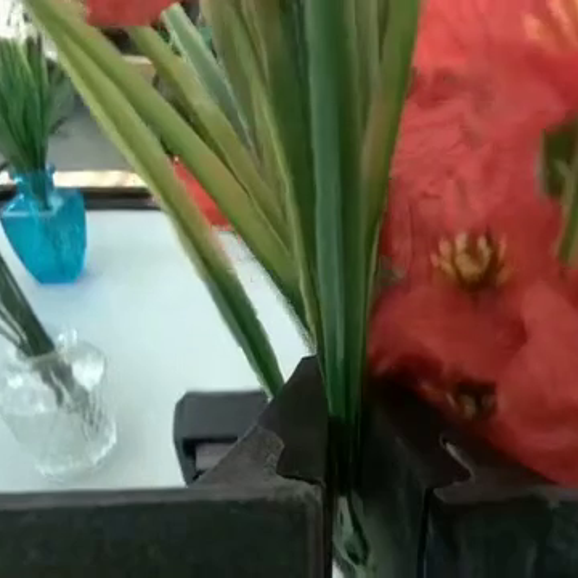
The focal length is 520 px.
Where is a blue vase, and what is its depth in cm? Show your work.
Location: (44, 211)
Opposite edges: (43, 170), (43, 281)
Span in the image = 281 − 170 = 111 px
True span ≈ 12.7 cm
Distance from the camera = focal length × true span / span in the image = 520 × 12.7 / 111 = 59.5 cm
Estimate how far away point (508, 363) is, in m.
0.083
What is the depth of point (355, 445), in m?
0.090
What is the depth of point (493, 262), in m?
0.084
